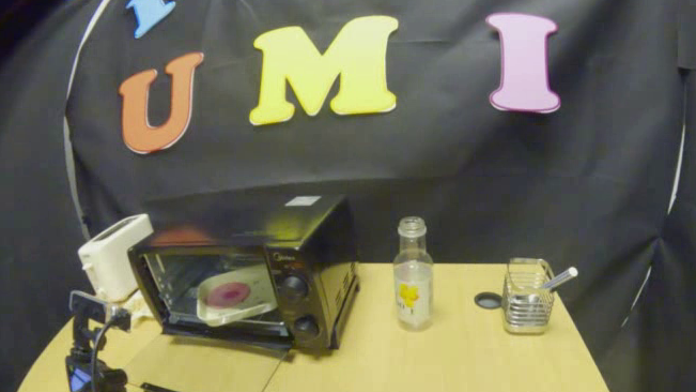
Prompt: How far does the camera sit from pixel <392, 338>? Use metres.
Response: 0.482 m

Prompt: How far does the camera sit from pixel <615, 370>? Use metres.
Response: 0.673 m

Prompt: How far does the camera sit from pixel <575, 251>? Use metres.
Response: 0.693 m

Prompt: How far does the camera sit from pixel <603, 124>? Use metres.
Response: 0.630 m

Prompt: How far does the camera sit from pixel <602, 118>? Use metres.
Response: 0.628 m

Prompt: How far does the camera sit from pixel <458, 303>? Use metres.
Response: 0.555 m

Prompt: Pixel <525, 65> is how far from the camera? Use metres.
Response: 0.658 m

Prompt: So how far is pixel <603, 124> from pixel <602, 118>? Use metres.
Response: 0.018 m

